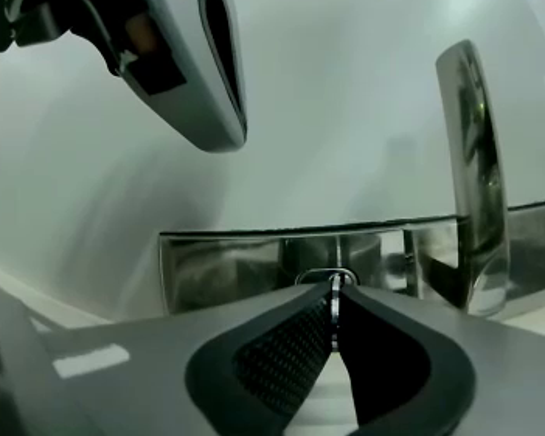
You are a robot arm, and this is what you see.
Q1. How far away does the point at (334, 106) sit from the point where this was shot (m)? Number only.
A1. 0.151

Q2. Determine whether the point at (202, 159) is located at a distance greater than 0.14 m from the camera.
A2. Yes.

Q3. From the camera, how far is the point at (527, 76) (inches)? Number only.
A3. 3.8

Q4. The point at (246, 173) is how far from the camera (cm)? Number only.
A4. 17.2

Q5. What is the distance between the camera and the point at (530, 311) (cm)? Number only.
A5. 10.3

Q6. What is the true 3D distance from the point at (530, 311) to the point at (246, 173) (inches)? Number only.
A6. 9.3

